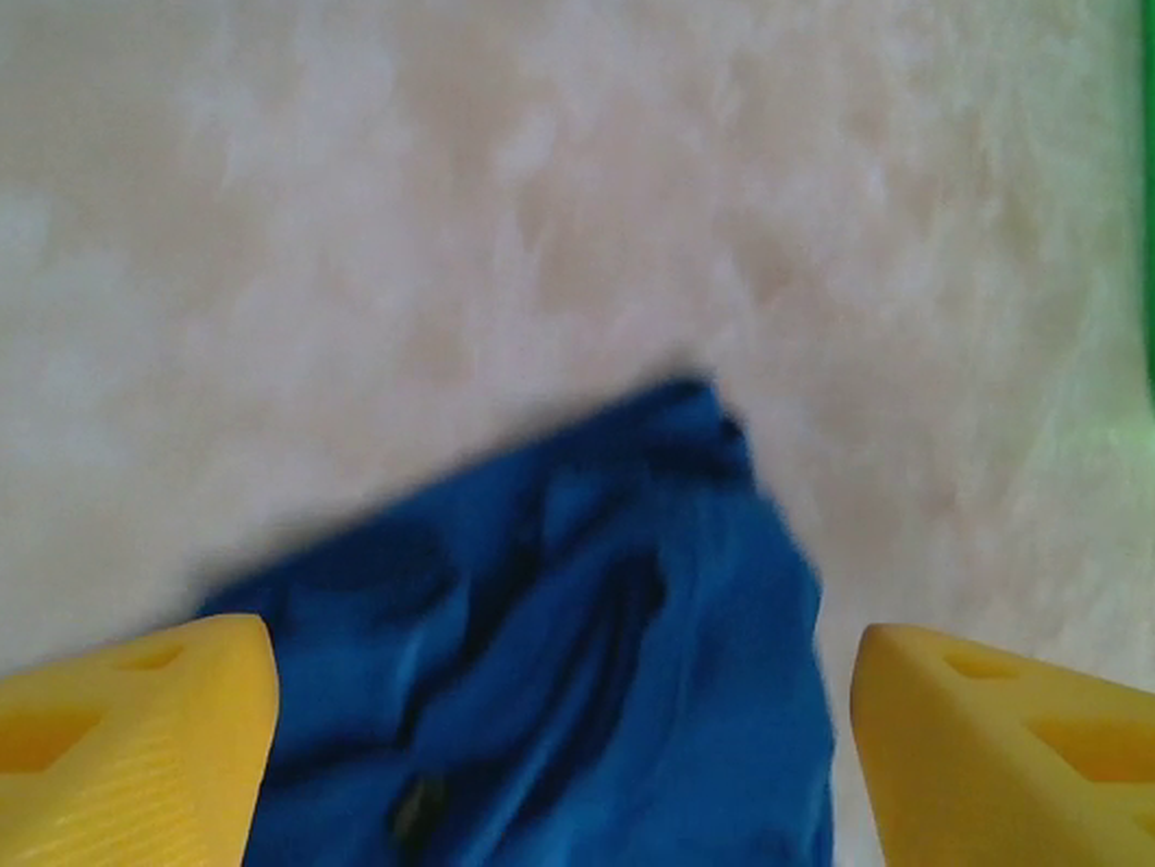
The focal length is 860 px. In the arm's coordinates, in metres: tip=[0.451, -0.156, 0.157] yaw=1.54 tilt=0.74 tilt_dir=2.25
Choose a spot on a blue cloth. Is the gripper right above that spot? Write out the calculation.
Blue cloth: at (550, 665)
Where the gripper would land: (239, 490)
Offset right in the image ~ 0.074 m
Offset up in the image ~ -0.049 m
Image right, in the arm's axes = (cos(yaw), sin(yaw)) = (cos(1.54), sin(1.54)) = (0.031, 1.000)
Image up, in the arm's axes = (-sin(yaw), cos(yaw)) = (-1.000, 0.031)
Move = offset right * image right + offset up * image up = 0.074 * (0.031, 1.000) + (-0.049) * (-1.000, 0.031) = (0.051, 0.072) m
Target = tip + move = (0.451, -0.156) + (0.051, 0.072) = (0.502, -0.084) m
Distance to move = sqrt(0.051**2 + 0.072**2) = 0.088 m
Lined up (within 0.02 m)? 0.088 >= 0.02, so no
